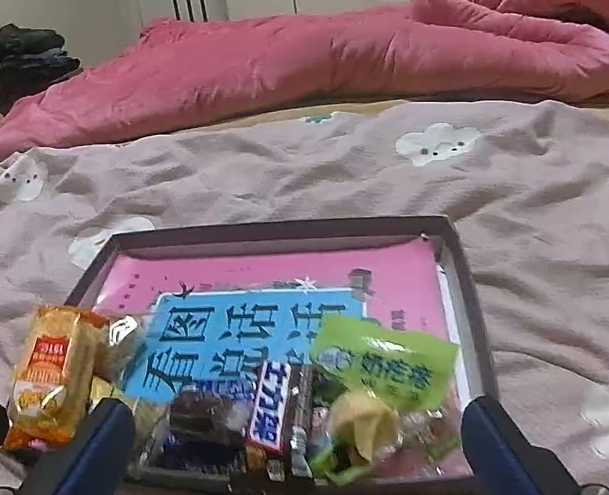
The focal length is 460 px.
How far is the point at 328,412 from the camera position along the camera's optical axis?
231 mm

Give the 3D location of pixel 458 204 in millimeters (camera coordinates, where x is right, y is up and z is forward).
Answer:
(138, 40, 397)

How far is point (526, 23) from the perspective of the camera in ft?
2.55

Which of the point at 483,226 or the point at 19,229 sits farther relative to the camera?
the point at 19,229

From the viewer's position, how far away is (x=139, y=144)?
0.60 metres

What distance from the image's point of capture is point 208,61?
78.7 centimetres

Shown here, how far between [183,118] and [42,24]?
2222 millimetres

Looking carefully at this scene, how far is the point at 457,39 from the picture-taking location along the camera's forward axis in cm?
71.0

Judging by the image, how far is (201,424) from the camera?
20.6cm

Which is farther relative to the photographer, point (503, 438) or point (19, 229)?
point (19, 229)

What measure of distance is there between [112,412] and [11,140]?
77.4 centimetres

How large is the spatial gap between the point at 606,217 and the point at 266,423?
0.33 meters

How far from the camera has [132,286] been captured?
0.38 m

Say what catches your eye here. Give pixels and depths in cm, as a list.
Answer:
- green bag [386,363]: 22.5 cm
- dark-rimmed tray [277,229]: 39.0 cm
- orange cracker packet [52,374]: 23.8 cm
- dark chocolate packet [206,415]: 20.6 cm

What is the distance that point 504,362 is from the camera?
0.883ft

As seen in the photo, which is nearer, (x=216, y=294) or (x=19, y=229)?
(x=216, y=294)

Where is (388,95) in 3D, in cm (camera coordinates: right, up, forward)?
(14.3, 26.1, 75.0)

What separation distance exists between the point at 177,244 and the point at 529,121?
1.351 ft
